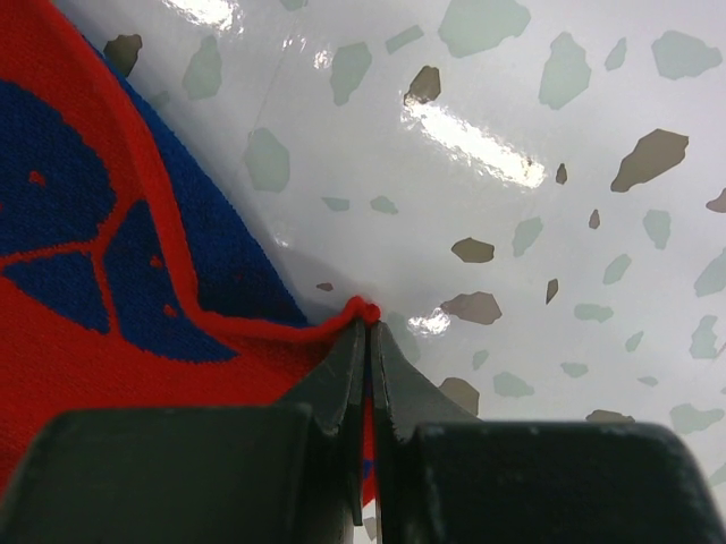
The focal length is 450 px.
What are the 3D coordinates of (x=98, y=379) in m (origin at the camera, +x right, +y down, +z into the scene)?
(-0.094, 0.035, 0.152)

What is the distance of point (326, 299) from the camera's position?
14.9cm

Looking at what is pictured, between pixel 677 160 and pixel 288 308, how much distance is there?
0.429ft

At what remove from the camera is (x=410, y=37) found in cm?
12.1

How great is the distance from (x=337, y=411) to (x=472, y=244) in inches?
3.36

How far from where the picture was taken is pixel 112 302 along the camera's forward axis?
5.62 inches

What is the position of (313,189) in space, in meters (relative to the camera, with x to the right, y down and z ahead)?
(-0.018, -0.027, 0.135)

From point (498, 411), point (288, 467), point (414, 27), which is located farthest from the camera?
point (498, 411)

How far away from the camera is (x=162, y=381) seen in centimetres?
15.4

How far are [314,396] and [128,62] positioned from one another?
0.104m

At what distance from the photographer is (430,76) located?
0.125 metres

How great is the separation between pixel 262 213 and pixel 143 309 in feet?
0.168

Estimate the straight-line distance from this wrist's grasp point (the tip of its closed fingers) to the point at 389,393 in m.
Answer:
0.064

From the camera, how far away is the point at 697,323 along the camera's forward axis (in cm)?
15.9

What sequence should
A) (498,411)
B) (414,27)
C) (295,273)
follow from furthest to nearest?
(498,411) → (295,273) → (414,27)

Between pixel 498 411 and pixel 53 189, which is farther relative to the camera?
pixel 498 411

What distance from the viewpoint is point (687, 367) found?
0.166 meters

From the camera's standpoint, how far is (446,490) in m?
0.030

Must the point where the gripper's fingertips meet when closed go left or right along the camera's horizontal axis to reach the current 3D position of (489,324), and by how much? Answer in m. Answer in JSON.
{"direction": "right", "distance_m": 0.042}

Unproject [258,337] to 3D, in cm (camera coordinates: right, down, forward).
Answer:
(-3.7, 1.9, 14.6)

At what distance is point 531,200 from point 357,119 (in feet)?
0.194

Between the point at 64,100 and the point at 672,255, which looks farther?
the point at 672,255

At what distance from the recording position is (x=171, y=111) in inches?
4.91

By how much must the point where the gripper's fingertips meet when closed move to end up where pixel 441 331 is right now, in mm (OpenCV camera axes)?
(26, 0, 6)

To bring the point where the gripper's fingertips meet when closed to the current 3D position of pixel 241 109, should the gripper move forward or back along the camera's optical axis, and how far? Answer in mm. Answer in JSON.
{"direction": "back", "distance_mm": 24}

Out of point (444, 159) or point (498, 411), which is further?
point (498, 411)

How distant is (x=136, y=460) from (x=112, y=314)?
13.2 centimetres
